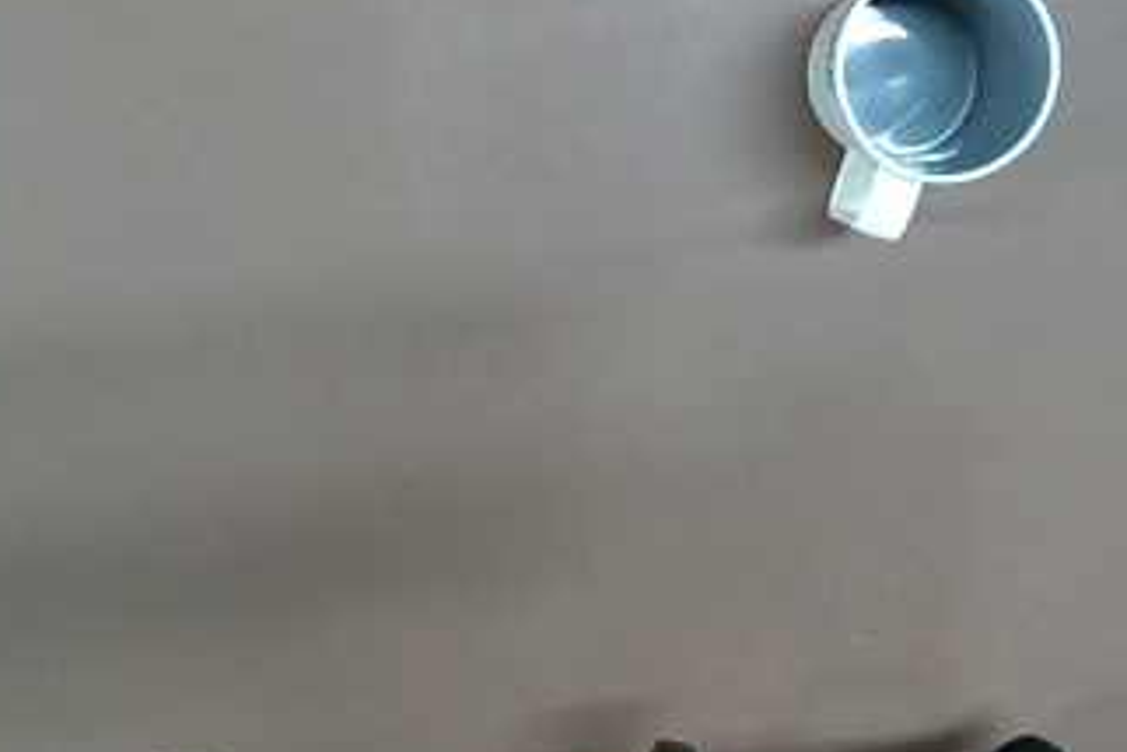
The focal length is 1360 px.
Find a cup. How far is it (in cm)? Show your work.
Pixel: (936, 68)
Endpoints: (836, 141), (1043, 3)
Apparent size = √((1043 − 836)² + (141 − 3)²) = 249 px
Physical size ≈ 9.8 cm
Depth = focal length × physical size / apparent size = 1360 × 9.8 / 249 = 53.5 cm
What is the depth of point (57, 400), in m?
0.584
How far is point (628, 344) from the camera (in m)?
0.595
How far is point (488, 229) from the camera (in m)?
0.584
